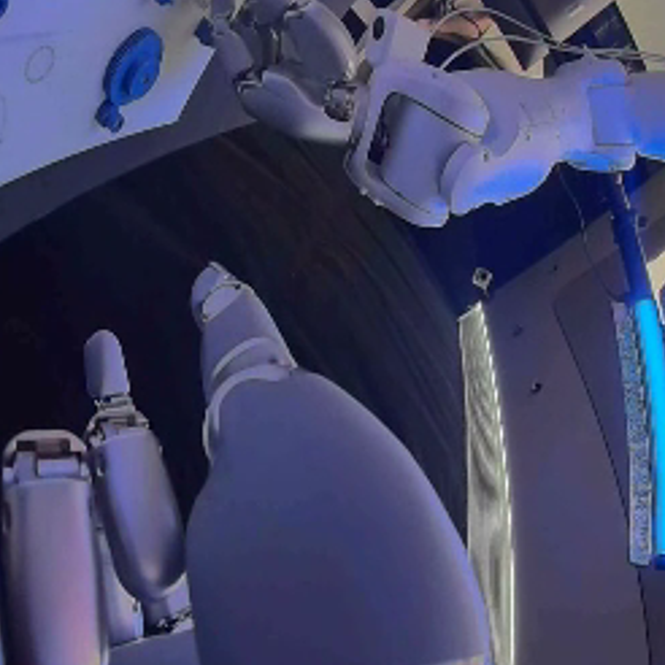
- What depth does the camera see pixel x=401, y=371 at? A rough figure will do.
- 1.8 metres
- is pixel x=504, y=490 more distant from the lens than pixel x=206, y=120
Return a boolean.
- true
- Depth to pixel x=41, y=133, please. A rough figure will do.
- 0.2 metres
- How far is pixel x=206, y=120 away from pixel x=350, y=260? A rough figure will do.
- 1.3 metres
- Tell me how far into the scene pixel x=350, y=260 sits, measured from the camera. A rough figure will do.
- 1.8 metres
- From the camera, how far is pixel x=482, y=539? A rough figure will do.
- 1.6 metres
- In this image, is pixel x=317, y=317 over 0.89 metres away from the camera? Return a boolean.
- true
